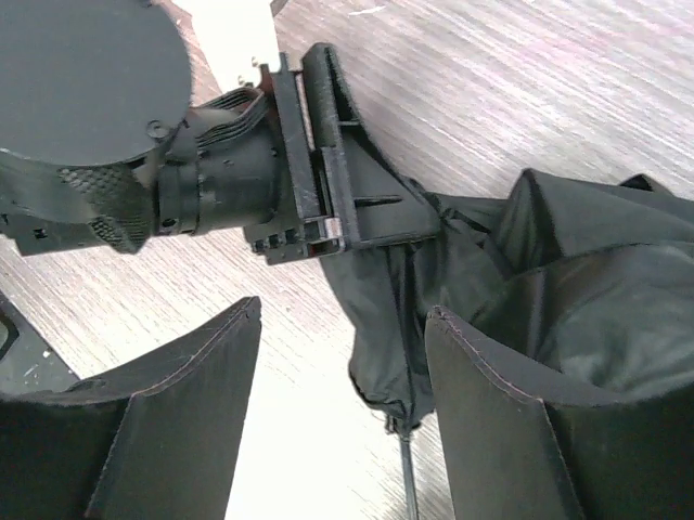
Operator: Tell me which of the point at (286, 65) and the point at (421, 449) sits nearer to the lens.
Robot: The point at (286, 65) is closest.
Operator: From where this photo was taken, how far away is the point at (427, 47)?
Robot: The point at (427, 47) sits about 296 mm away.
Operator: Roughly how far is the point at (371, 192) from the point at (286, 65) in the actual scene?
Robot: My estimate is 74 mm.
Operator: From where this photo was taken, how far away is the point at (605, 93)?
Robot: Around 266 mm.
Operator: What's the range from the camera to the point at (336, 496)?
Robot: That's 296 mm.
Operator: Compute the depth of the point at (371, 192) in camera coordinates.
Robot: Somewhere near 225 mm.
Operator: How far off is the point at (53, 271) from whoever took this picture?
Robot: Maybe 368 mm.
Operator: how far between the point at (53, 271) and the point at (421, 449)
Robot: Best guess: 339 mm.
